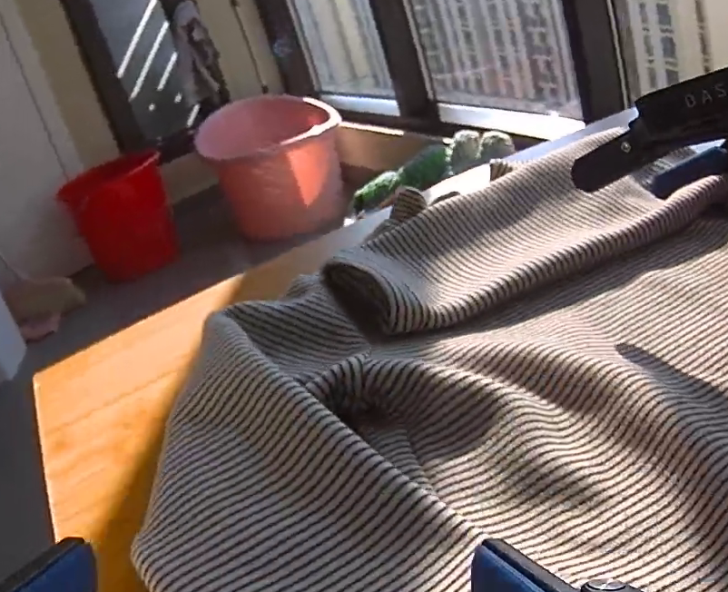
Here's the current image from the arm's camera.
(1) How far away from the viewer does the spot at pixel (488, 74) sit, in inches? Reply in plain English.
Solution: The spot at pixel (488, 74) lies at roughly 65.8 in from the camera.
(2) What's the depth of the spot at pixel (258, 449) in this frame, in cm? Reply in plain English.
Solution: The spot at pixel (258, 449) lies at roughly 25.9 cm from the camera.
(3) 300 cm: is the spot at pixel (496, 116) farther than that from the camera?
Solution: no
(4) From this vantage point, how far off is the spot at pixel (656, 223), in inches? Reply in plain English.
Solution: The spot at pixel (656, 223) is at a depth of 14.7 in.
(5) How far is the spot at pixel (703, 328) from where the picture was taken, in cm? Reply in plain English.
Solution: Looking through the camera, the spot at pixel (703, 328) is about 30.2 cm away.
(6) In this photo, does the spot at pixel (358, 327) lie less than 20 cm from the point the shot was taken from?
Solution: no
